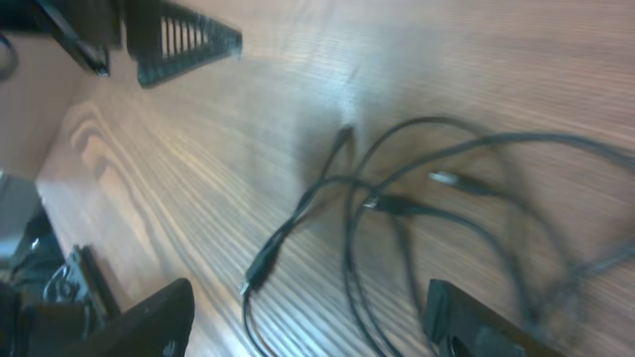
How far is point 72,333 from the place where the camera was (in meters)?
0.353

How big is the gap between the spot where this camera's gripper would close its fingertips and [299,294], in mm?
169

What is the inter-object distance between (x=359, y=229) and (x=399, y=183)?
0.144 feet

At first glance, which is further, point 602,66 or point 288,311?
point 288,311

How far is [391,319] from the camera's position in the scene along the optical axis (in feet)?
0.683

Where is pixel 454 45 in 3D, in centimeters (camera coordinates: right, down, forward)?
(10.0, -9.4, 22.8)

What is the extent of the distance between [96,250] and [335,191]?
419mm

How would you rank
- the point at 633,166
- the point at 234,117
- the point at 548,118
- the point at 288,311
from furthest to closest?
the point at 234,117 → the point at 288,311 → the point at 548,118 → the point at 633,166

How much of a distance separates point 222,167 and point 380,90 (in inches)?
7.35

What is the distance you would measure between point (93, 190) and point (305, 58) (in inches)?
17.57

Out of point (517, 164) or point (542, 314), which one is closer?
point (542, 314)

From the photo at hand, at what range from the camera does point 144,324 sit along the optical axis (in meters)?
0.067

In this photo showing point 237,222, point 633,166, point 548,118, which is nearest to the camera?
point 633,166

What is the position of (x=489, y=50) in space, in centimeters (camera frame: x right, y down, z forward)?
(11.7, -8.5, 21.2)

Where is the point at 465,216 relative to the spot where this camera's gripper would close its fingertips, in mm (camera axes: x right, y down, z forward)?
(93, -11, 102)

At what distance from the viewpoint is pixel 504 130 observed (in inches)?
7.71

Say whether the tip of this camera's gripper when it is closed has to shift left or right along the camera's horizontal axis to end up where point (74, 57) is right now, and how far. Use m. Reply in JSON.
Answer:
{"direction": "left", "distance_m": 0.139}

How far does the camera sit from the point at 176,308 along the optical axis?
82mm

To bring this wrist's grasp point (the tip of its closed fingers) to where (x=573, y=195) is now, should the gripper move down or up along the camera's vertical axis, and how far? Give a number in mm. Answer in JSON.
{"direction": "up", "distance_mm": 25}

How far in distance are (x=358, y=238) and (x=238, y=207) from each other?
0.445 ft

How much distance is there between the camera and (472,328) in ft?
0.232

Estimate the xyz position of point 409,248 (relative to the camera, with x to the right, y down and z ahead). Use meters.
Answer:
(0.063, 0.047, 0.213)

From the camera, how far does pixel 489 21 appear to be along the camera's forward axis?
217 mm

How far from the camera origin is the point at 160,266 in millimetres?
372

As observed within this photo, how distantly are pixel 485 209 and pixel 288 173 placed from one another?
0.162 m

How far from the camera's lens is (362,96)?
0.263 meters

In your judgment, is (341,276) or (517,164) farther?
(341,276)
